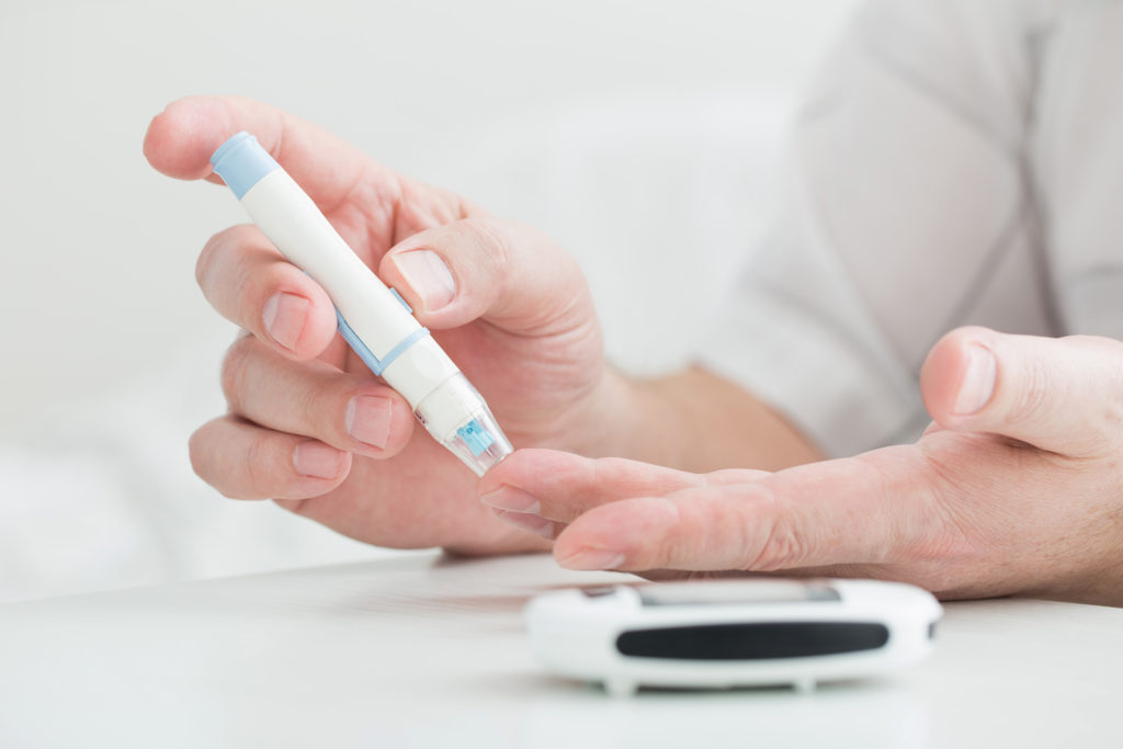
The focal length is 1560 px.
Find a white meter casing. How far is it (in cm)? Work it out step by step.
Location: (732, 633)
Opposite edges: (529, 636), (933, 625)
Size in pixels = √((933 - 529)² + (636 - 625)²) = 404 px
True size ≈ 8.0 cm
Distance from the camera = focal length · true size / size in pixels = 1560 · 8.0 / 404 = 30.9 cm
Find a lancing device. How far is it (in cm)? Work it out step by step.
Location: (365, 305)
Opposite edges: (224, 143), (497, 463)
Size in pixels = √((497 - 224)² + (463 - 143)²) = 421 px
True size ≈ 10.9 cm
Distance from the camera = focal length · true size / size in pixels = 1560 · 10.9 / 421 = 40.4 cm
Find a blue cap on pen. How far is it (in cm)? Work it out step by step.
Location: (241, 162)
Opposite edges: (212, 162), (279, 165)
Size in pixels = √((279 - 212)² + (165 - 162)²) = 67 px
True size ≈ 1.7 cm
Distance from the camera = focal length · true size / size in pixels = 1560 · 1.7 / 67 = 39.6 cm
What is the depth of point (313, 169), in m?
0.47
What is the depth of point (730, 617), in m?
0.30
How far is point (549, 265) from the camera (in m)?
0.44
